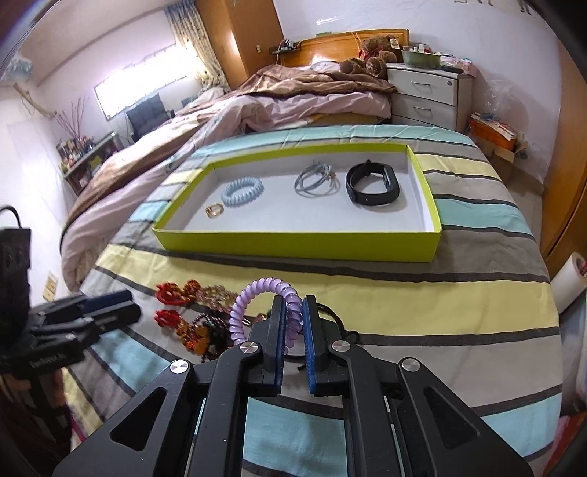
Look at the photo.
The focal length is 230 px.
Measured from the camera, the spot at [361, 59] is 1009 mm away.
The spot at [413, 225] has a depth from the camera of 182 mm.
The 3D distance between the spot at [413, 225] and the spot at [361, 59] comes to 1463 mm.
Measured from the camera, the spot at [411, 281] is 151 mm away.
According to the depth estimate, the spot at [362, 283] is 162 mm from the camera.
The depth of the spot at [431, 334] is 120 mm.
